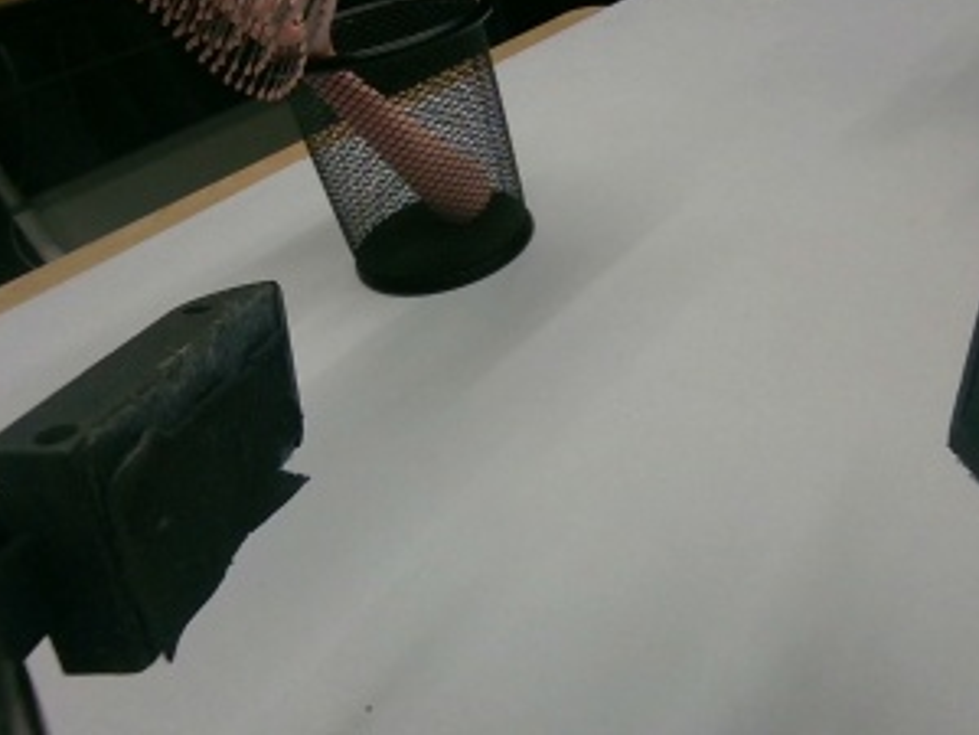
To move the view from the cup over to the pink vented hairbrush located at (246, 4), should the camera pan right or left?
left
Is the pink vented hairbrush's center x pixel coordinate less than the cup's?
yes
